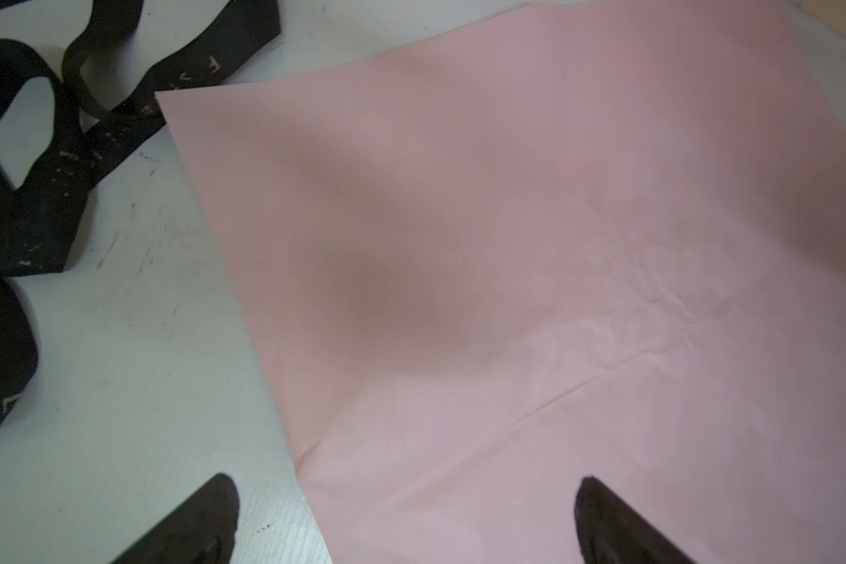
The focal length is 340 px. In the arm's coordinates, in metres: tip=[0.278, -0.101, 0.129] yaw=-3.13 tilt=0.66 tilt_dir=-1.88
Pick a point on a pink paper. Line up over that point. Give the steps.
Pink paper: pixel (553, 211)
Where the gripper would land: (357, 425)
Offset right in the image ~ 0.142 m
Offset up in the image ~ 0.140 m
Image right, in the arm's axes = (cos(yaw), sin(yaw)) = (cos(-3.13), sin(-3.13)) = (-1.000, -0.012)
Image up, in the arm's axes = (-sin(yaw), cos(yaw)) = (0.012, -1.000)
Move = offset right * image right + offset up * image up = 0.142 * (-1.000, -0.012) + 0.140 * (0.012, -1.000) = (-0.140, -0.142) m
New position = tip + move = (0.278, -0.101) + (-0.140, -0.142) = (0.138, -0.243) m
Distance to move = sqrt((-0.140)**2 + (-0.142)**2) = 0.199 m
Lined up before the move (within 0.02 m)? 0.199 >= 0.02, so no
